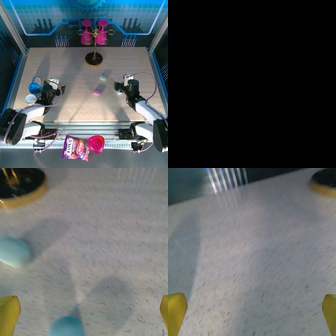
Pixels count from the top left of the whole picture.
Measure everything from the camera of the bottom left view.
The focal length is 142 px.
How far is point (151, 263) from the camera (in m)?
0.230
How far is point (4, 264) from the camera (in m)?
0.226
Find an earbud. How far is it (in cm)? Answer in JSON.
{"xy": [67, 327], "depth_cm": 15.4}
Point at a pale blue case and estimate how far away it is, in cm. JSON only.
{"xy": [11, 252], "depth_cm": 21.0}
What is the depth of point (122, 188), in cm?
35.1
